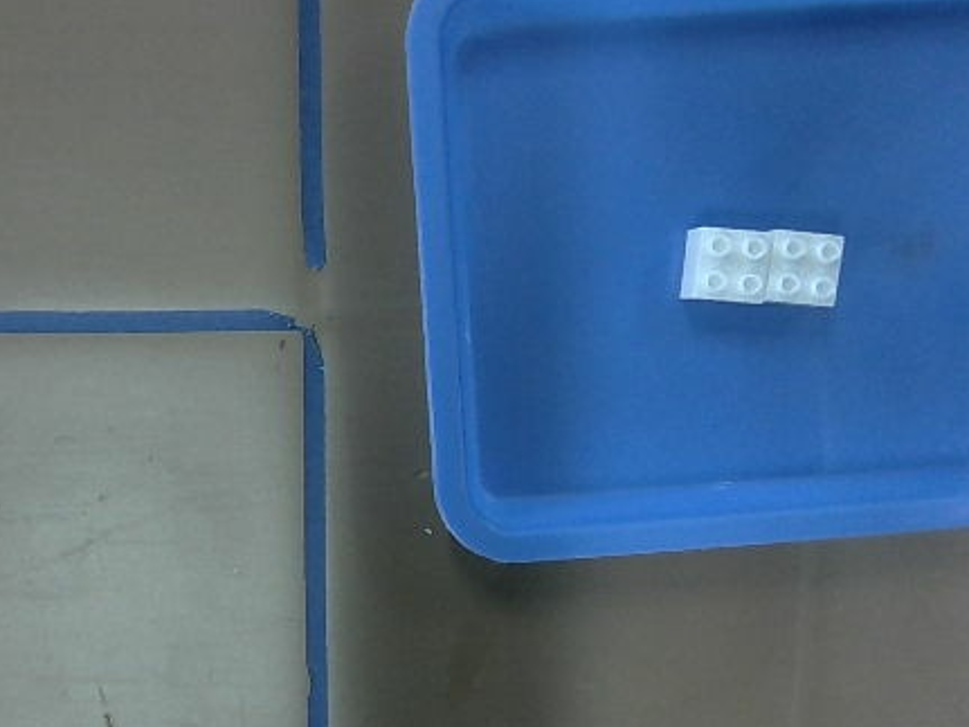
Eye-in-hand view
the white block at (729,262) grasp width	4 centimetres.
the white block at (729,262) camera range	47 centimetres.
